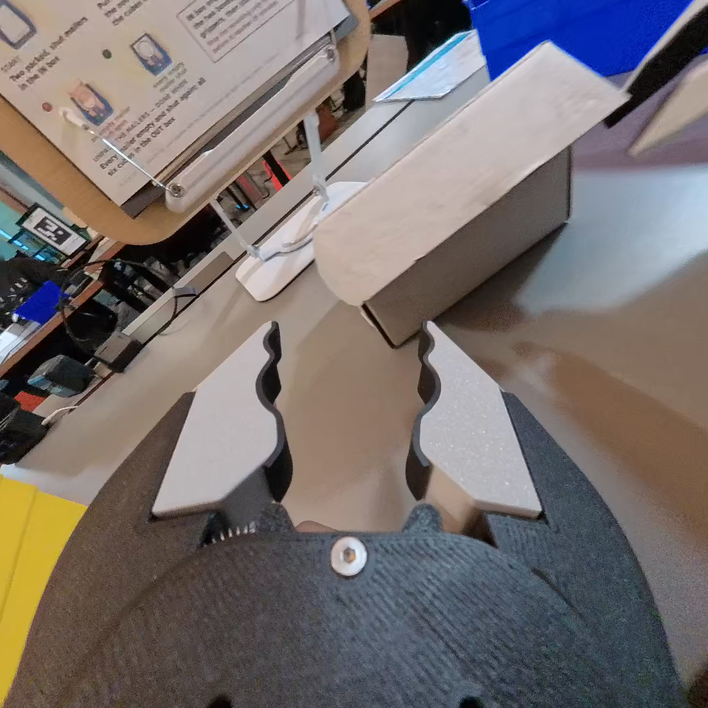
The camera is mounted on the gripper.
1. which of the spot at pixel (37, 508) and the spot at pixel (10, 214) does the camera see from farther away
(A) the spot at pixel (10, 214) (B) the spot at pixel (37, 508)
A
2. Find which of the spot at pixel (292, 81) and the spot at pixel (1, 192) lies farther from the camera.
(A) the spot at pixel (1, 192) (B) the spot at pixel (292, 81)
A
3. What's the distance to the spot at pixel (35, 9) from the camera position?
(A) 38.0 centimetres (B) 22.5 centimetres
B
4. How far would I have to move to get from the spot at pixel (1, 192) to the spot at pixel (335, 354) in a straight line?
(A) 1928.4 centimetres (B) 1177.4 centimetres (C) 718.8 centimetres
C
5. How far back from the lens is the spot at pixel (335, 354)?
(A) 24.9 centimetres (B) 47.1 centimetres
A
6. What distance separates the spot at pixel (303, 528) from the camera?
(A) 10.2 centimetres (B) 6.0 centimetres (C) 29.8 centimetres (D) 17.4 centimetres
D
